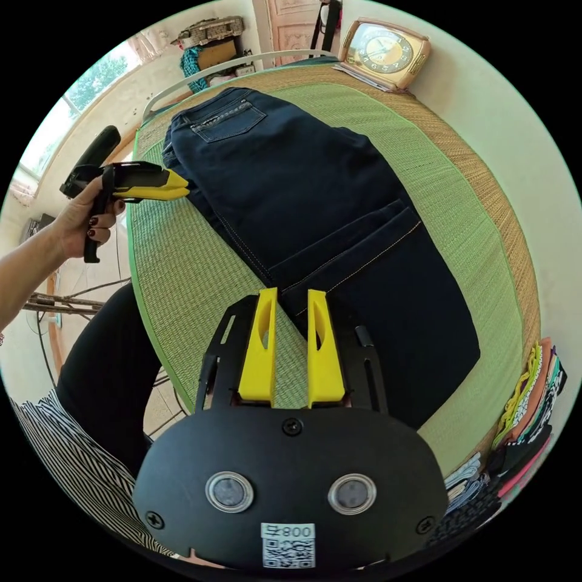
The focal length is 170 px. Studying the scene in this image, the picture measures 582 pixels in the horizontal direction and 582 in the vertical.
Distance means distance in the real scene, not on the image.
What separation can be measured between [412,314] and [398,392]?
3.59 inches

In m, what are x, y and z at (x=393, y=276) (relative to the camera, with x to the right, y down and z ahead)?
(0.110, -0.021, 0.167)

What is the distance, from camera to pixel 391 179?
0.18 meters

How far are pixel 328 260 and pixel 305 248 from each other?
2.7 cm

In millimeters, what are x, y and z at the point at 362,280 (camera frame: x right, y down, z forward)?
(71, -15, 167)

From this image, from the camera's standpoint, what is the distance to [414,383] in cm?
15.3

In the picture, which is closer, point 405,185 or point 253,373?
point 253,373

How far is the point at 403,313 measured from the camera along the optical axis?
16.2cm

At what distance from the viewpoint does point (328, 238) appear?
0.562 ft

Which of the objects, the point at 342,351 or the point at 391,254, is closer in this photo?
the point at 342,351

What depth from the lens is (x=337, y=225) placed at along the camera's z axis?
172mm

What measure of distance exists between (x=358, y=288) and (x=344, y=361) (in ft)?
0.36

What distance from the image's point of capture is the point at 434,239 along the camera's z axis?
17.1 centimetres

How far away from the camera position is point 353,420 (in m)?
0.04

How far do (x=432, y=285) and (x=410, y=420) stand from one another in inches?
6.81

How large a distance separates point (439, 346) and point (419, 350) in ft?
0.11

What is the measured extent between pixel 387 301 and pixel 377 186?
0.15m

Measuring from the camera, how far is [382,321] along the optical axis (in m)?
0.16

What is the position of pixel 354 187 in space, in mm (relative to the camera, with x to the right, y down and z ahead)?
(75, -131, 173)

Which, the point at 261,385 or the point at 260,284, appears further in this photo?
the point at 260,284

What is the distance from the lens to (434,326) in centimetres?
15.9
